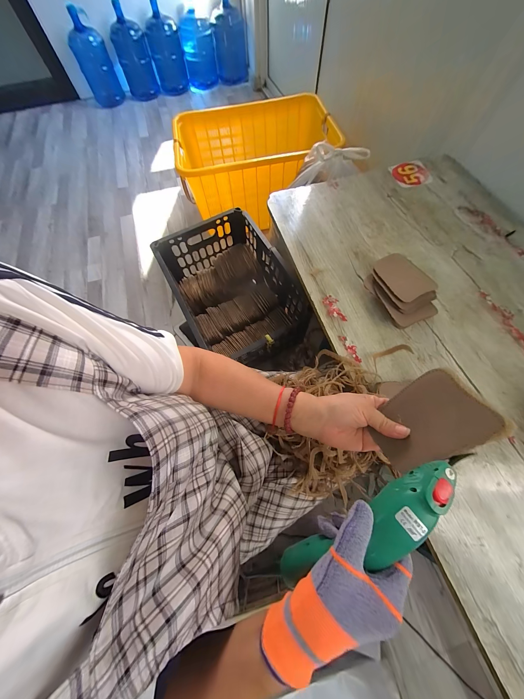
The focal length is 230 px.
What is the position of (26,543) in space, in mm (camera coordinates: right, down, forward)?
(-129, 106, 127)

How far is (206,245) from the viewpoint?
32.85 inches

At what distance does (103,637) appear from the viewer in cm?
14.5

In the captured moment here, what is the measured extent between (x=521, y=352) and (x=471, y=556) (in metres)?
0.389

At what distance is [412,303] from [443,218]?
0.359 m

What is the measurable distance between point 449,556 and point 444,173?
3.140ft

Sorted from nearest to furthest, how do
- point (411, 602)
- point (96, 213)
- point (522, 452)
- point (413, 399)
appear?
point (413, 399) < point (522, 452) < point (411, 602) < point (96, 213)

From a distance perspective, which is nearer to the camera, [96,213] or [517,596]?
[517,596]

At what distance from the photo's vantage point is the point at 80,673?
0.132m

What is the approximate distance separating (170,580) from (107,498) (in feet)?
0.308

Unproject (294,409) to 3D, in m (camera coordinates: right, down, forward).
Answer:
(0.044, 0.080, 0.311)

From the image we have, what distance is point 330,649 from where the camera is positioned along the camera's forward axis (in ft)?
0.627

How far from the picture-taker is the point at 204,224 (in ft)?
2.530

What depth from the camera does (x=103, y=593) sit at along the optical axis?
15.3 centimetres

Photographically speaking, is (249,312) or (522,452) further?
(249,312)

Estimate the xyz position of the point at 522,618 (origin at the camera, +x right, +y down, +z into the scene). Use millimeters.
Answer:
(356, 367, 316)

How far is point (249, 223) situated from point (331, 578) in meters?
0.847

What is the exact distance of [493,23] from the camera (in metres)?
0.801

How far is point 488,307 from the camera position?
0.512 m

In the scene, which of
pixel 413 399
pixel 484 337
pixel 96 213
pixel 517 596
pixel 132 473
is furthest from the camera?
pixel 96 213

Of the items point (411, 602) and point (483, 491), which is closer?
point (483, 491)

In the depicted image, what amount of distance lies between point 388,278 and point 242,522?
49.9 centimetres

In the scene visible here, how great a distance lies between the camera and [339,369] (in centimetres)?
45.8
